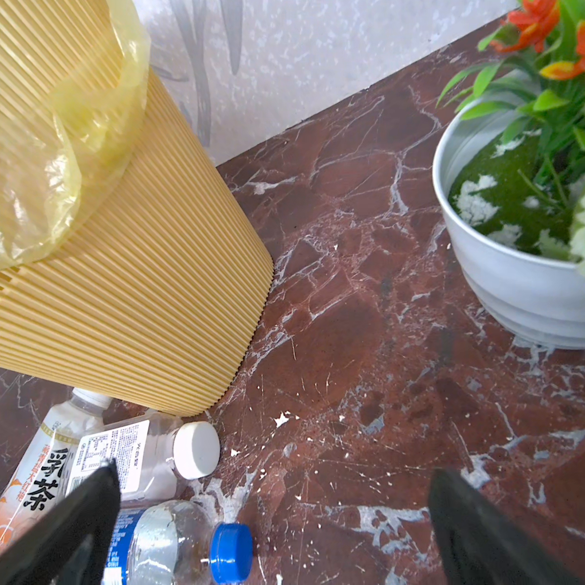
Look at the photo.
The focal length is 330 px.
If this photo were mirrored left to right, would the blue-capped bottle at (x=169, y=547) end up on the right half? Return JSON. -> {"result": "yes"}
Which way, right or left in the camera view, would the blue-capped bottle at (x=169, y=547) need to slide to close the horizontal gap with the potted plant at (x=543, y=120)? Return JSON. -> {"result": "right"}
